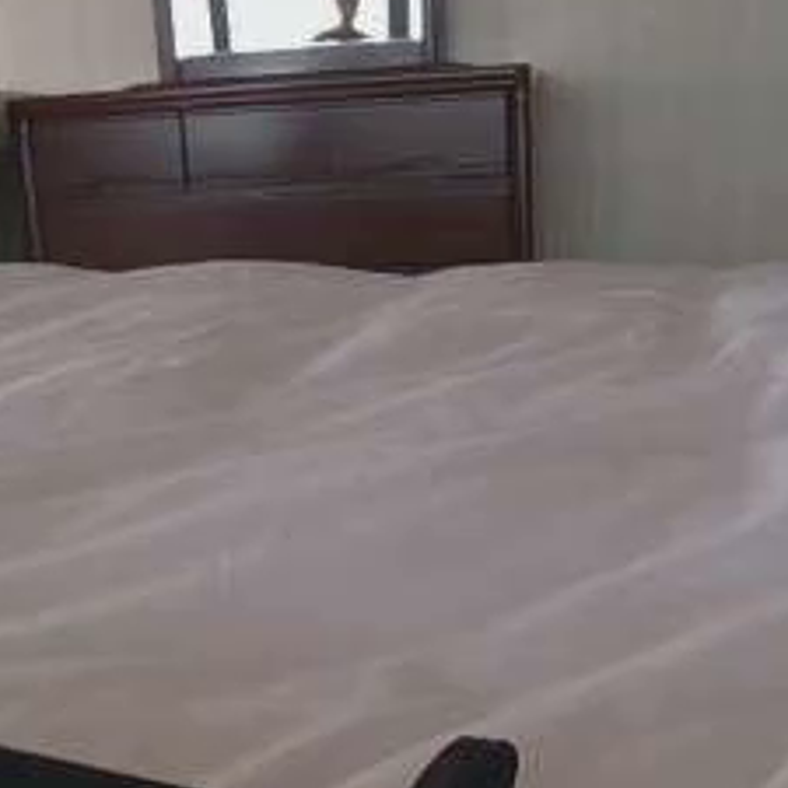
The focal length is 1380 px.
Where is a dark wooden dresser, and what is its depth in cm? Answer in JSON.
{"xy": [369, 166], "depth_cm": 295.5}
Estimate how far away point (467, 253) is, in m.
2.970
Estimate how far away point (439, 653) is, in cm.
44.1
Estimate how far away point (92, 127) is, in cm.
303.2
